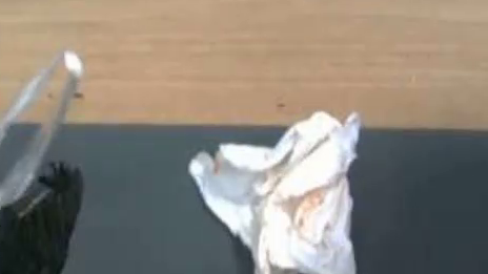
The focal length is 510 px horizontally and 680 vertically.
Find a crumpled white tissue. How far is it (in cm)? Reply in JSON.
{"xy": [290, 202], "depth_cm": 18.7}
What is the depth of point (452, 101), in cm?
26.5
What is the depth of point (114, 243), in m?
0.20
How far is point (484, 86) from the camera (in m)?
0.27
